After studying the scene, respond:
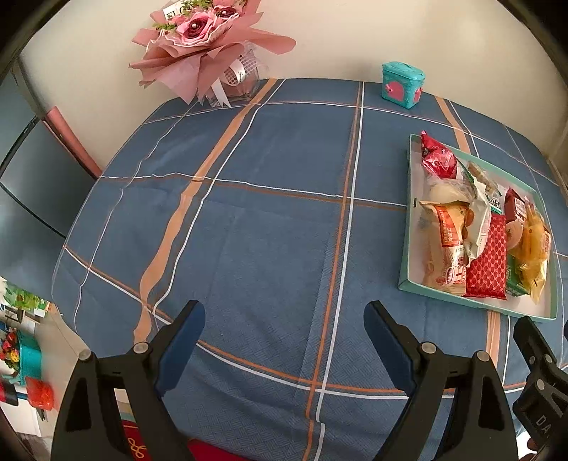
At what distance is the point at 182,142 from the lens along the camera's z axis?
37.8 centimetres

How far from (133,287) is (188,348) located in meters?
0.235

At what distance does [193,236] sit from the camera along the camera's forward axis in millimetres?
265

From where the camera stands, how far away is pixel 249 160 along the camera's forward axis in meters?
0.312

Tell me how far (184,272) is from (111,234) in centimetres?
20.4

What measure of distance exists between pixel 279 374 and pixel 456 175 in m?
0.312

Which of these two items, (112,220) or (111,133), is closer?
(112,220)

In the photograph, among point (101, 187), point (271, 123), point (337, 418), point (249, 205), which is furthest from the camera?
point (101, 187)

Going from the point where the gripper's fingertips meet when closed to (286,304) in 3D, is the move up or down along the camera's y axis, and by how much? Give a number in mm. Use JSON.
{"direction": "down", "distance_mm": 25}

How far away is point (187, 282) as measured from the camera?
0.780 feet

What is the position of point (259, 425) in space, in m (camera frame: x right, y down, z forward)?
(-0.023, 0.175, 0.154)

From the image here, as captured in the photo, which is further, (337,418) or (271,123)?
(271,123)

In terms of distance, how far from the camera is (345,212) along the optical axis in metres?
0.245

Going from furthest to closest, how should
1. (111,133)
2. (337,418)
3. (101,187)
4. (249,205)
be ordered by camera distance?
(111,133) > (101,187) > (249,205) > (337,418)

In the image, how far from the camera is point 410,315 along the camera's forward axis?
0.181m

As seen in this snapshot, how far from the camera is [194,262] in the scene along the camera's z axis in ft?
0.813

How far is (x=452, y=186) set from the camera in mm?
185

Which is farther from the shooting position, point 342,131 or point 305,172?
point 342,131

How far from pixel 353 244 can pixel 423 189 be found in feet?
0.353

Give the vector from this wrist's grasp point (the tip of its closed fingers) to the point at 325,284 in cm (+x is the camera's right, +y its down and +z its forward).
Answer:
(4.2, 0.5, 8.2)

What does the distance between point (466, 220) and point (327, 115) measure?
293mm

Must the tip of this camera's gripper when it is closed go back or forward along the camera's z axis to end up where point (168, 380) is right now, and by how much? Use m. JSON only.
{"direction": "back", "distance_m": 0.071}

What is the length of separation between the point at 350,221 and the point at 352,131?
172 mm

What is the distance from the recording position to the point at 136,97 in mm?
556

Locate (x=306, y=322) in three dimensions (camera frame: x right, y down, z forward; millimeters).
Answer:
(22, 75, 198)

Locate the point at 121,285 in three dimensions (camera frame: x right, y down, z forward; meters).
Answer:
(-0.236, 0.061, 0.251)

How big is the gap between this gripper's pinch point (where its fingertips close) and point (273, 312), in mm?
84
